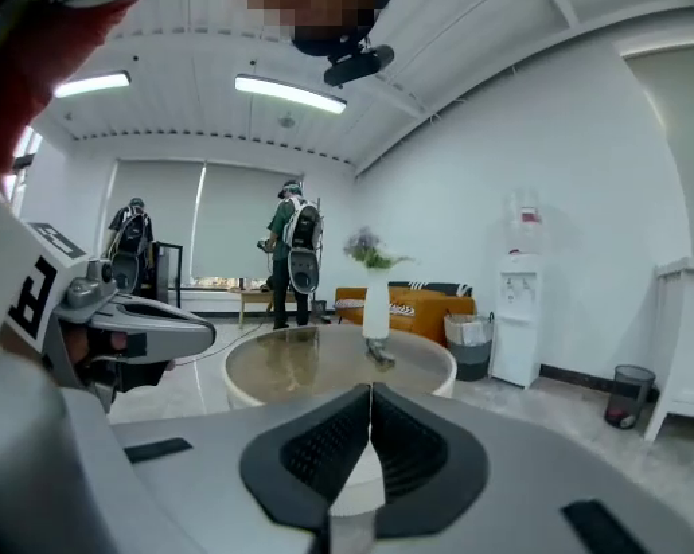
By my estimate, the spot at pixel <246, 319> is 3.0 meters from the camera.
The spot at pixel <316, 116> is at a depth of 2.5 meters.
Along the camera's viewing axis, the spot at pixel <371, 120> is 2.5 meters out.
From the spot at pixel <429, 269> to the spot at pixel <316, 116> it is 2.7 meters.
